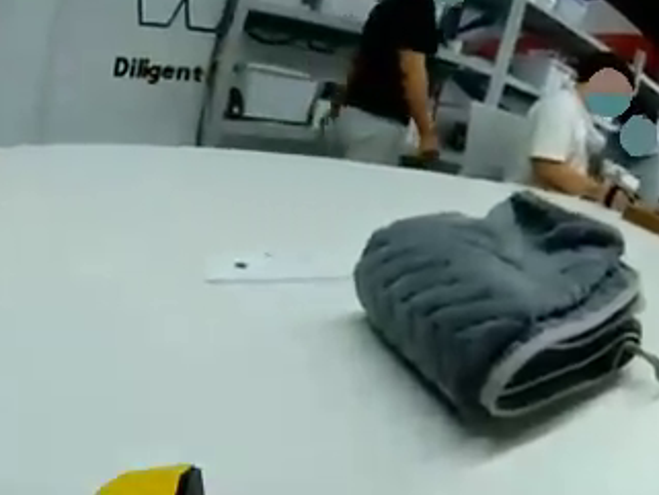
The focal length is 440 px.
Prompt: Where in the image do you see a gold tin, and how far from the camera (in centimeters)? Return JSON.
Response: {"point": null, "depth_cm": null}

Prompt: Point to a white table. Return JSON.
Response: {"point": [97, 323]}

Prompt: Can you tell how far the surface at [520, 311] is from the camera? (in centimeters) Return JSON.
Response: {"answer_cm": 17.9}

